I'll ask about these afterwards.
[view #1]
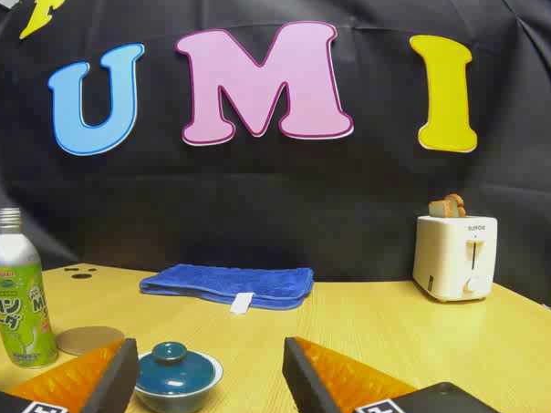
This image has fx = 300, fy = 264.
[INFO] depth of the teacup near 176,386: 169 mm
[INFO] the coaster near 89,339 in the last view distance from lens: 288 mm
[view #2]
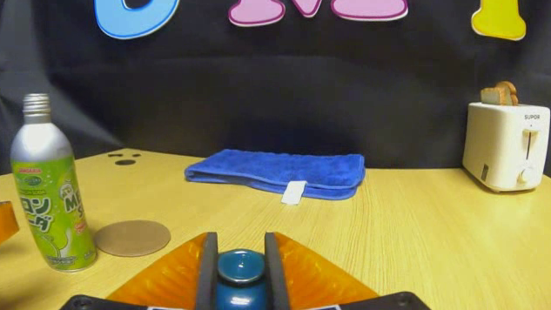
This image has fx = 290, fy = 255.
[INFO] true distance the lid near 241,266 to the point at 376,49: 538 mm
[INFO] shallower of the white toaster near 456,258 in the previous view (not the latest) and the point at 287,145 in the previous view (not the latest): The white toaster near 456,258 in the previous view (not the latest)
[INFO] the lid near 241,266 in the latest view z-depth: 116 mm
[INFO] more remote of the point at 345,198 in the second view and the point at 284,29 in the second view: The point at 284,29 in the second view
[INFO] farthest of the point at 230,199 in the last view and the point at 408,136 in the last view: The point at 408,136 in the last view
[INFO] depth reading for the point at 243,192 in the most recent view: 514 mm
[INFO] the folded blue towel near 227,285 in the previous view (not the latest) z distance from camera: 578 mm
